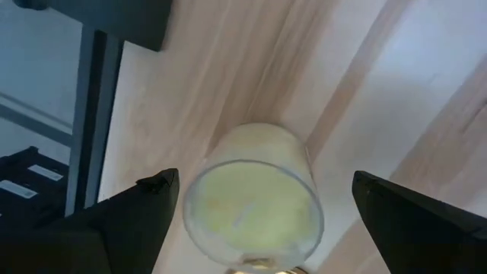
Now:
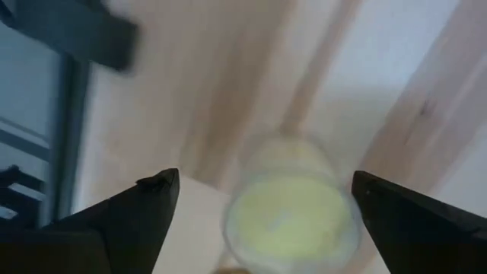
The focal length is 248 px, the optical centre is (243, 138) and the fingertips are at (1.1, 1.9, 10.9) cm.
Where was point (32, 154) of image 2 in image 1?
[53, 139]
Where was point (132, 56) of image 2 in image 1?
[166, 33]
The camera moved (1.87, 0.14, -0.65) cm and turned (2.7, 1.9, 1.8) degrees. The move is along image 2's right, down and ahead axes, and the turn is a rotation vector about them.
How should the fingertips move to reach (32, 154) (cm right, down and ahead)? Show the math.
In image 1: (53, 139)
Lens distortion: small
Without the rotation = (53, 139) rotated by (-2.7, -1.9, -1.8) degrees = (40, 157)
Shift in x = 40 - 32 = 8 px, too small to triangulate
Estimated depth: about 15.0 cm
Right of the camera = (x - centre x) * depth / focal length = (32 - 243) * 15.0 / 248 = -12.8 cm
Down from the camera = (y - centre y) * depth / focal length = (154 - 138) * 15.0 / 248 = 1.0 cm
From the fingertips = (right, down, depth) - fingertips = (-12.8, 1.0, 15.0) - (1.1, 1.9, 10.9) = (-13.9, -0.9, 4.1) cm
Would closing now pinch that exact spot? no
